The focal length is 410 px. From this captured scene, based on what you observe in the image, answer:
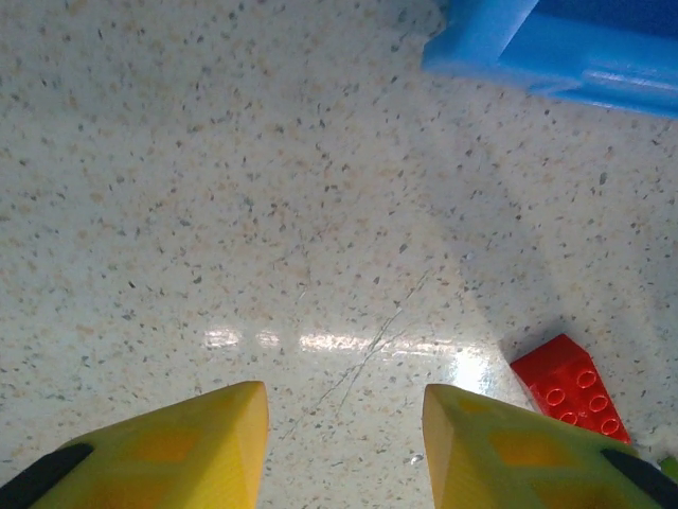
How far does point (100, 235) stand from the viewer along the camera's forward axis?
172 millimetres

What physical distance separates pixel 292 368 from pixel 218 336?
0.125ft

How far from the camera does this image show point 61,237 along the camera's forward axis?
17.1cm

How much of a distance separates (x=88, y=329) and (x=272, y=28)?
15.0cm

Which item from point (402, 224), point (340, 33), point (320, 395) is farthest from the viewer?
point (320, 395)

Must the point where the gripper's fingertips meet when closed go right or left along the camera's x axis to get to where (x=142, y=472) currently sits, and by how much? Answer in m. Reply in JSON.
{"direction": "left", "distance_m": 0.029}

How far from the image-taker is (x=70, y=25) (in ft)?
0.488

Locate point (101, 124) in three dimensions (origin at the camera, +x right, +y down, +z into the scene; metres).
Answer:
(-0.093, -0.050, 0.159)

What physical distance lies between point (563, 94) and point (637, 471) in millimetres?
127

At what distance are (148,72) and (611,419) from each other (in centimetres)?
25.3

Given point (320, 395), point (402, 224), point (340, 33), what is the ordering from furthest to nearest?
point (320, 395)
point (402, 224)
point (340, 33)

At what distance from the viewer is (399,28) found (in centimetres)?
15.9

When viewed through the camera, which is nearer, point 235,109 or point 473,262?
point 235,109

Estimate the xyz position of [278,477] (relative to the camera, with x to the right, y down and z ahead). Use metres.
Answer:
(-0.032, 0.118, 0.216)

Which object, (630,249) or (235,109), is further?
(630,249)

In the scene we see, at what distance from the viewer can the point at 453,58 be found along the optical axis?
0.372 ft

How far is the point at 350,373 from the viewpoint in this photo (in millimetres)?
201

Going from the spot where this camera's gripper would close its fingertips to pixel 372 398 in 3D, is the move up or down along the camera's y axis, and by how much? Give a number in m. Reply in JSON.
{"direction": "down", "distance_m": 0.038}

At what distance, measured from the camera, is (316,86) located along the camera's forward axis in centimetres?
16.2

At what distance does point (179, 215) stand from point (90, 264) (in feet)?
0.146

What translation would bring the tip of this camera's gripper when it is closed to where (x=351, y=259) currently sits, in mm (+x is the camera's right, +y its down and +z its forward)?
(4, -32, 91)

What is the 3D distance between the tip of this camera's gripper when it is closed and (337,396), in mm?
117

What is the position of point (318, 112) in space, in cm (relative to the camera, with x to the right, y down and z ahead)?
(-0.8, -5.6, 16.5)

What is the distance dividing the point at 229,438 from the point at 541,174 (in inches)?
6.67

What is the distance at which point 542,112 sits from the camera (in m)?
0.173

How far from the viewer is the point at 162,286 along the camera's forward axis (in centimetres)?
18.0

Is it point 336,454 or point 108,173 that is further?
point 336,454
